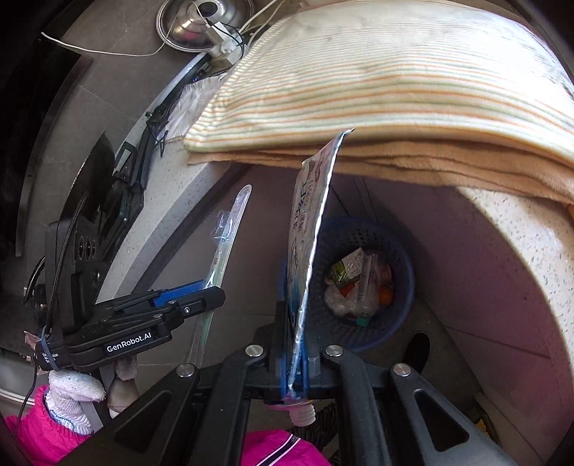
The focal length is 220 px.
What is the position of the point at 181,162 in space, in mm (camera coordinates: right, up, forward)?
(-153, 123, 270)

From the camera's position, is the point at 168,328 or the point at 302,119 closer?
the point at 168,328

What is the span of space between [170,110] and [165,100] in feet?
0.110

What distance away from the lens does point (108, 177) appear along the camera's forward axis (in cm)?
38.2

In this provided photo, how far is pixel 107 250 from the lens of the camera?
327mm

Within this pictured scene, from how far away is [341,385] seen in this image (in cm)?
6.1

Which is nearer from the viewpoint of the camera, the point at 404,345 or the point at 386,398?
the point at 386,398

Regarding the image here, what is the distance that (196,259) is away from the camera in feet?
1.251

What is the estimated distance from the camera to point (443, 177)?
0.100m

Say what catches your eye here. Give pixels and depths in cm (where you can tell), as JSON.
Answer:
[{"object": "blue perforated plastic waste basket", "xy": [402, 308]}, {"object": "flattened white-and-blue toothpaste tube", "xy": [309, 229], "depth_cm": 9.7}]

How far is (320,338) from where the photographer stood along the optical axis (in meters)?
0.090

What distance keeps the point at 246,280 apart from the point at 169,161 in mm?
332

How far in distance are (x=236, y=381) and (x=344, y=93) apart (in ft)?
0.634

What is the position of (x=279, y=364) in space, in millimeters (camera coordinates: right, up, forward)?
(-3, -43, 74)

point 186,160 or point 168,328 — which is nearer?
point 168,328

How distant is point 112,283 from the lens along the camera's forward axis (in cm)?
31.5

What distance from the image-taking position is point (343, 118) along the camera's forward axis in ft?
0.451
